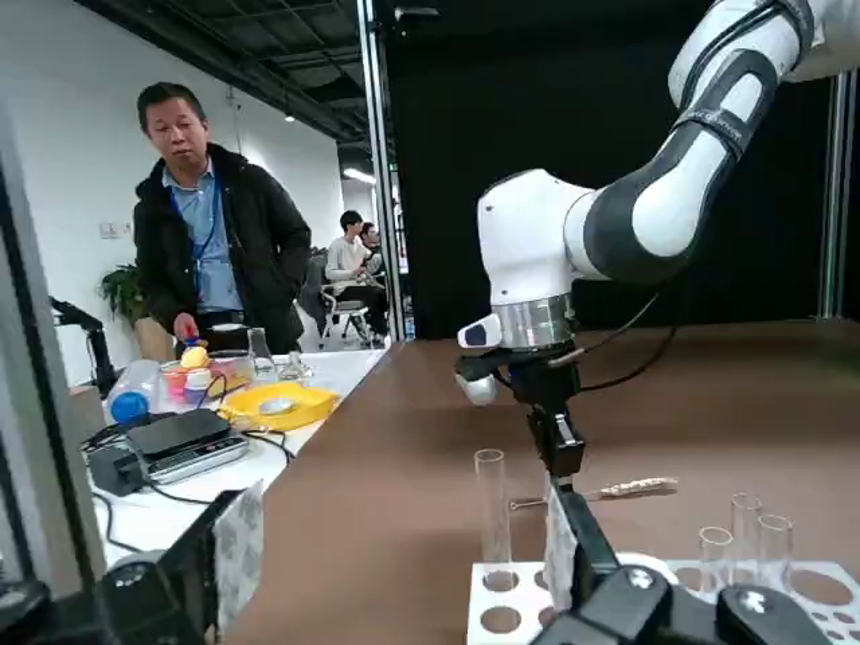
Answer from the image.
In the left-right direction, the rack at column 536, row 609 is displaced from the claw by sixty-six millimetres right.
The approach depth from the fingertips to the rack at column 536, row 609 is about one hundred twenty-nine millimetres.
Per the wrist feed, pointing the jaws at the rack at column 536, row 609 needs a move down.
